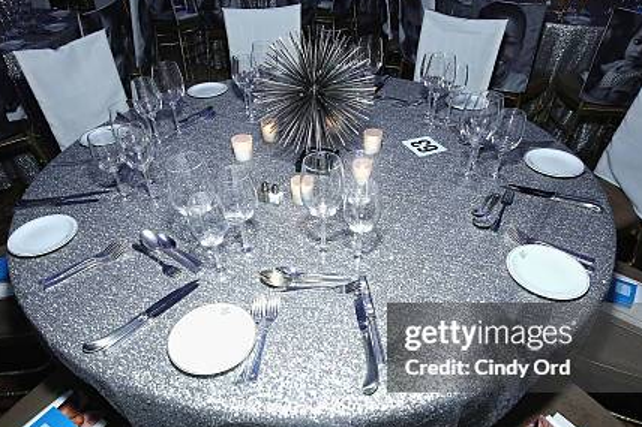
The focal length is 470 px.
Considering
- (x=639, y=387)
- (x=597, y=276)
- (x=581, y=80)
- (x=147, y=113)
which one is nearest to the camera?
(x=597, y=276)

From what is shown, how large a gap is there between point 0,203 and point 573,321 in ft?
10.9

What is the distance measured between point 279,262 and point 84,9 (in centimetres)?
523

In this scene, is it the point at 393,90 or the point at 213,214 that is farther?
the point at 393,90

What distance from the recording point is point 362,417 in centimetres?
84

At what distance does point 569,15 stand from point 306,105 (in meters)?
2.59

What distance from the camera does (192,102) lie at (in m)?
2.03

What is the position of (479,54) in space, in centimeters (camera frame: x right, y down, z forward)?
(79, -79, 244)

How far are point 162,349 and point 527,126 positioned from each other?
4.94 feet

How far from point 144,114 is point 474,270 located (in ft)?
4.39

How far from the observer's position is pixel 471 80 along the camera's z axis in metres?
2.50

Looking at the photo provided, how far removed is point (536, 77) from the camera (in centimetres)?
319

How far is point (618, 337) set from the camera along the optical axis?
1436 mm

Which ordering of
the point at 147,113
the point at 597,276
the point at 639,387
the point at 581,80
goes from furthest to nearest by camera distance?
the point at 581,80
the point at 147,113
the point at 639,387
the point at 597,276

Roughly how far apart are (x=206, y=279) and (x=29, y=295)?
0.42 m

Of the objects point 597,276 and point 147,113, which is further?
point 147,113

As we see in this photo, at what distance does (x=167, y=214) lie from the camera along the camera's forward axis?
1.34m

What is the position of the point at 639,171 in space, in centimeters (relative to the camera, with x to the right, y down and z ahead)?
(129, -16, 195)

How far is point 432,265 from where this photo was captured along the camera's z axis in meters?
1.14

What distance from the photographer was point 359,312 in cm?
101

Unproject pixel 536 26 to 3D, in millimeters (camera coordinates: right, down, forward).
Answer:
(1256, -1089, 2870)

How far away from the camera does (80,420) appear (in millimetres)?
1170

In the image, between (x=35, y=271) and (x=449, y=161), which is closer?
(x=35, y=271)
